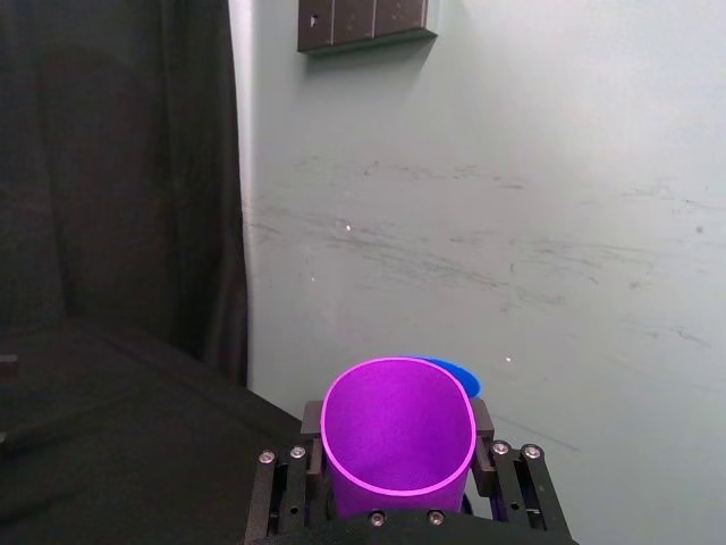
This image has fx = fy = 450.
### What's the distance from my viewpoint to the surface at (364,278)?
792 mm

### Which sits in front relative to the camera, the surface at (547,208) or the surface at (393,375)?
the surface at (393,375)

### Depth of the surface at (606,215) from the viewer?
521 mm

### Quick check: how far is the surface at (364,278) from the surface at (393,375)?
626 mm

### From where the camera sits, does the surface at (109,208) lie nearer than the surface at (613,395)?
no

